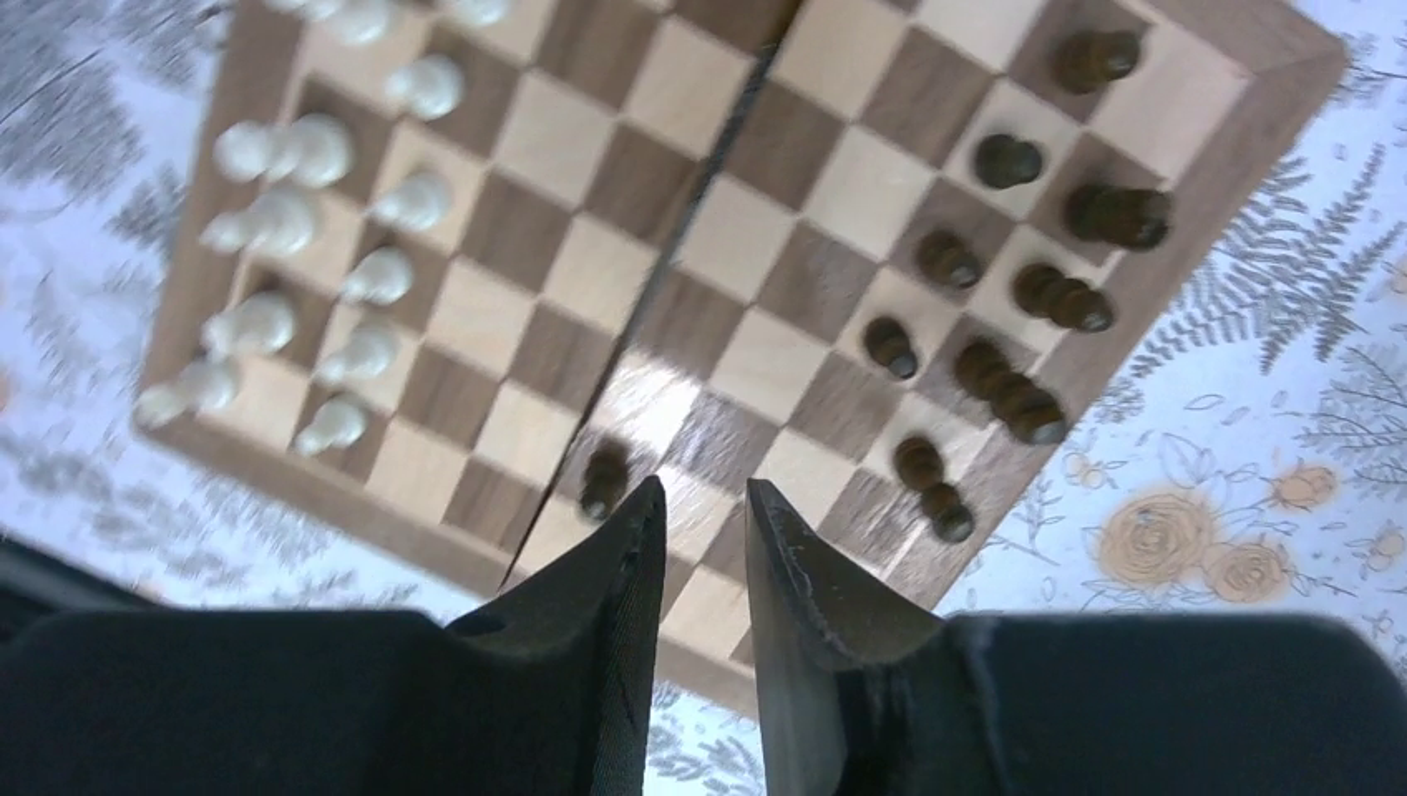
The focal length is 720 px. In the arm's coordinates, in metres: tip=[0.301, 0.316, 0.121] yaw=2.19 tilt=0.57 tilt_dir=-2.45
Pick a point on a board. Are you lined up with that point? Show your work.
Board: pixel (749, 393)
Going straight down, the gripper lands at: (722, 377)
Gap right in the image ≈ 0.009 m
Gap up in the image ≈ -0.005 m
Image right, in the arm's axes = (cos(yaw), sin(yaw)) = (cos(2.19), sin(2.19)) = (-0.580, 0.814)
Image up, in the arm's axes = (-sin(yaw), cos(yaw)) = (-0.814, -0.580)
Move = gap right × image right + gap up × image up = 0.009 × (-0.580, 0.814) + (-0.005) × (-0.814, -0.580) = (-0.001, 0.010) m
Target = tip + move = (0.301, 0.316) + (-0.001, 0.010) = (0.300, 0.326) m
Length of the move = √((-0.001)² + 0.010²) = 0.010 m
Lined up (within 0.02 m)? 0.010 < 0.02, so yes
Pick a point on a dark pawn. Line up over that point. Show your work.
Dark pawn: pixel (1009, 165)
Going straight down, the gripper lands at: (722, 377)
Gap right in the image ≈ 0.076 m
Gap up in the image ≈ 0.066 m
Image right, in the arm's axes = (cos(yaw), sin(yaw)) = (cos(2.19), sin(2.19)) = (-0.580, 0.814)
Image up, in the arm's axes = (-sin(yaw), cos(yaw)) = (-0.814, -0.580)
Move = gap right × image right + gap up × image up = 0.076 × (-0.580, 0.814) + 0.066 × (-0.814, -0.580) = (-0.098, 0.024) m
Target = tip + move = (0.301, 0.316) + (-0.098, 0.024) = (0.203, 0.340) m
Length of the move = √((-0.098)² + 0.024²) = 0.101 m
Already lined up (within 0.02 m)? 0.101 ≥ 0.02, so no
